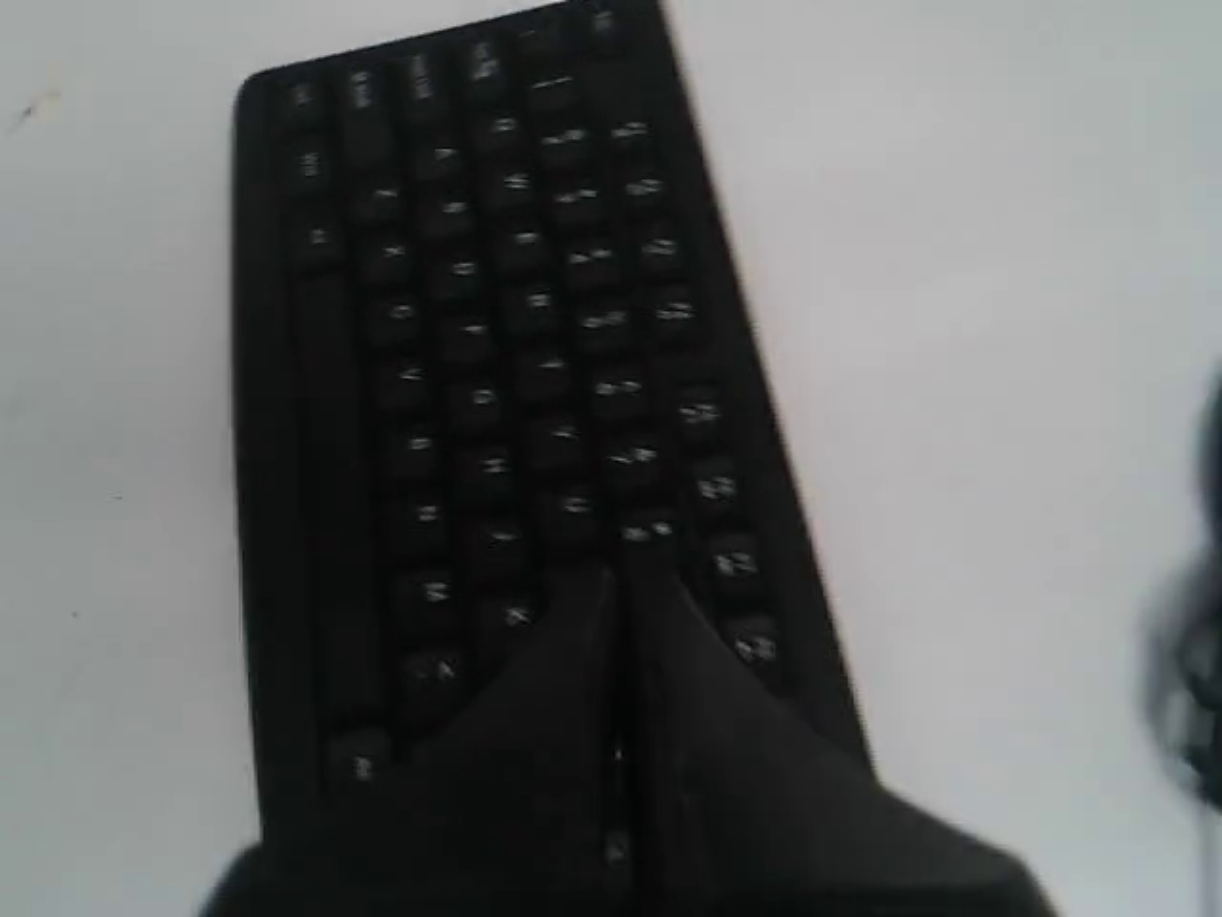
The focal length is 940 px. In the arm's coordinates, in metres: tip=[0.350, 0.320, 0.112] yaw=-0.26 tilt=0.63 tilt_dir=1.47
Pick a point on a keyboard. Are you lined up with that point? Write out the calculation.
Keyboard: at (476, 363)
Going straight down, the gripper lands at: (660, 684)
Gap right in the picture: about -0.049 m
Gap up in the picture: about 0.081 m
Picture right, in the arm's axes = (cos(yaw), sin(yaw)) = (cos(-0.26), sin(-0.26)) = (0.966, -0.257)
Picture up, in the arm's axes = (-sin(yaw), cos(yaw)) = (0.257, 0.966)
Move = gap right * picture right + gap up * picture up = -0.049 * (0.966, -0.257) + 0.081 * (0.257, 0.966) = (-0.027, 0.091) m
New position = tip + move = (0.350, 0.320) + (-0.027, 0.091) = (0.323, 0.411) m
Length of the move = sqrt((-0.027)^2 + 0.091^2) = 0.095 m
Lined up (within 0.02 m)? 0.095 >= 0.02, so no
